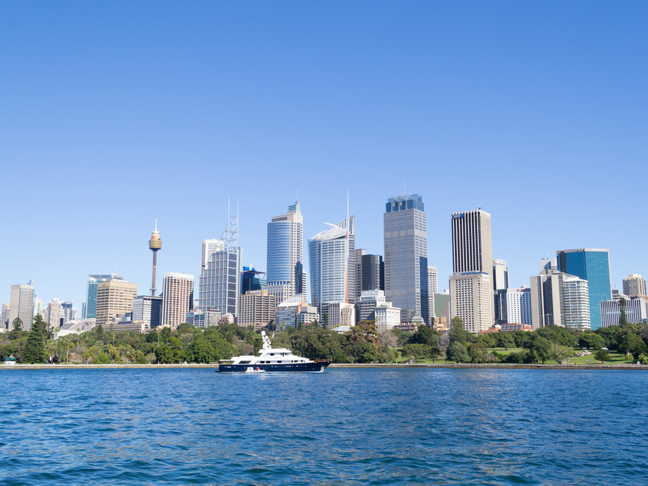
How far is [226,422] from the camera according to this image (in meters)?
53.5

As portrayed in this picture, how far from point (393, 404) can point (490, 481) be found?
38271 mm

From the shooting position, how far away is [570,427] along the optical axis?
51.8 meters

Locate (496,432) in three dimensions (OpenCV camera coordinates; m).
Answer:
(13.79, 15.15, 48.79)

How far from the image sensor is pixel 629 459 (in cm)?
3840

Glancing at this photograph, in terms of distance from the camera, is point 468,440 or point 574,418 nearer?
point 468,440

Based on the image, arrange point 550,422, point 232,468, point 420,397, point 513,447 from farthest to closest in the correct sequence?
point 420,397 → point 550,422 → point 513,447 → point 232,468

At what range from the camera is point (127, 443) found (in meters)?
42.0

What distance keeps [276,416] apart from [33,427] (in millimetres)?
21000

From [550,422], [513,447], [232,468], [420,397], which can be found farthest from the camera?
[420,397]

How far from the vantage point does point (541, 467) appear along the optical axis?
1406 inches

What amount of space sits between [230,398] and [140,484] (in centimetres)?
4872

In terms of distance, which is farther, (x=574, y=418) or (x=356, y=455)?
(x=574, y=418)

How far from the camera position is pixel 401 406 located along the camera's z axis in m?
67.3

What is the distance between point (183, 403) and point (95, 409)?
10.4m

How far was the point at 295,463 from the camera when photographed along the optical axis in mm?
36033

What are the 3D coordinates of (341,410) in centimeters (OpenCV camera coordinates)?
(180, 1749, 6409)

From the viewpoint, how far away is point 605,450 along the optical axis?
41245mm

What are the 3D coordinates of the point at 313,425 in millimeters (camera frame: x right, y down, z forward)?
(-908, 15640, 52644)

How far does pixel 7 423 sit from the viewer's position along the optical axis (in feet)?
168

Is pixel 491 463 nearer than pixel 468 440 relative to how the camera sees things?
Yes

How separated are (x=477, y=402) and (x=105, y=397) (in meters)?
45.9

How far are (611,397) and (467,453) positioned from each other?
156 feet
